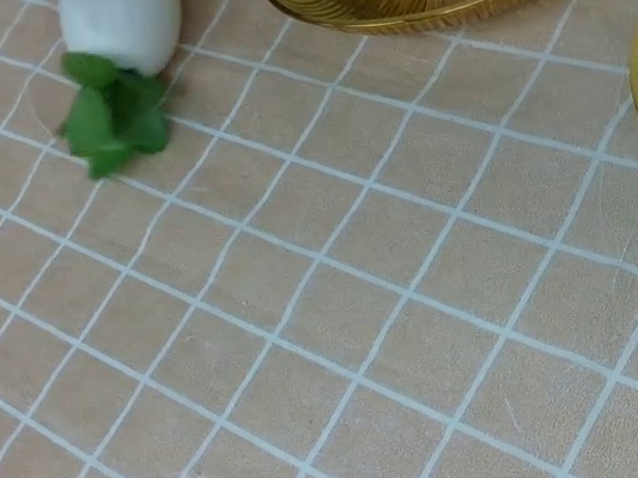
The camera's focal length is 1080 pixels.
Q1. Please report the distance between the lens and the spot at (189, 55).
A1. 56.5 centimeters

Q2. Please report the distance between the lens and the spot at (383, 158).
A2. 46.7 centimeters

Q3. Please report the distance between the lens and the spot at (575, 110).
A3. 42.7 centimeters

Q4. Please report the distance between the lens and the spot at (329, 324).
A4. 43.8 centimeters

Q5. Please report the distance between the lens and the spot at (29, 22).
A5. 65.3 centimeters

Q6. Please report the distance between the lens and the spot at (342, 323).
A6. 43.5 centimeters

